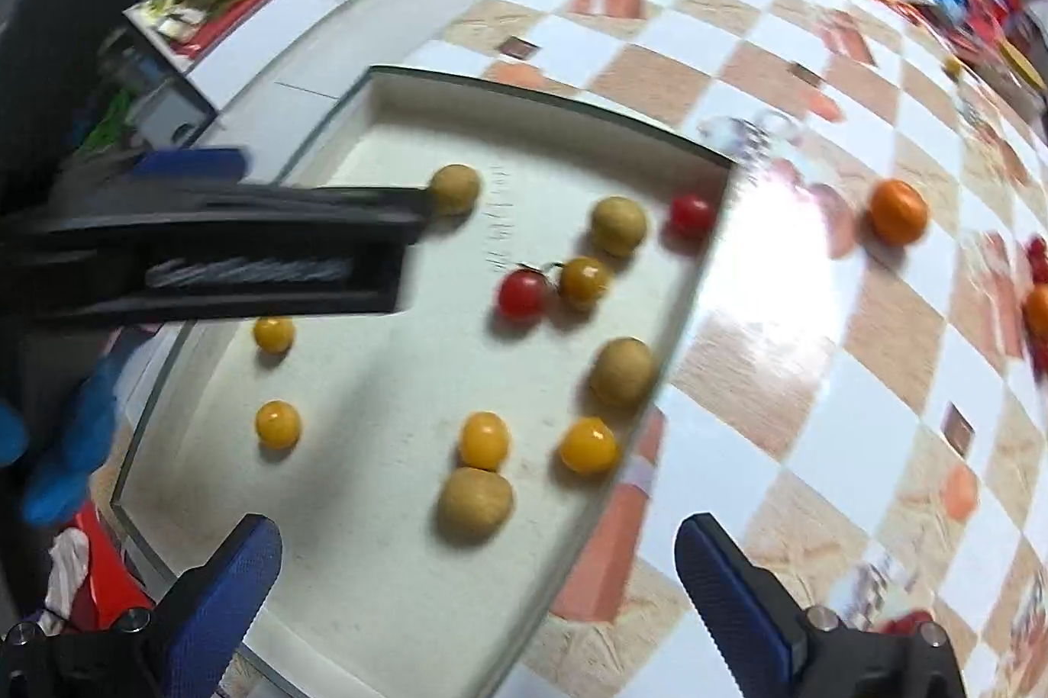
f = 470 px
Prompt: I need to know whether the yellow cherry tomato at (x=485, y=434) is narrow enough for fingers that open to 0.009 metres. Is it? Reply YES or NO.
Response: NO

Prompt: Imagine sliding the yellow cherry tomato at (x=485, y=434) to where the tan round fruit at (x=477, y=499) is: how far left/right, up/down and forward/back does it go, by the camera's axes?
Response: left: 0.003 metres / down: 0.023 metres / back: 0.010 metres

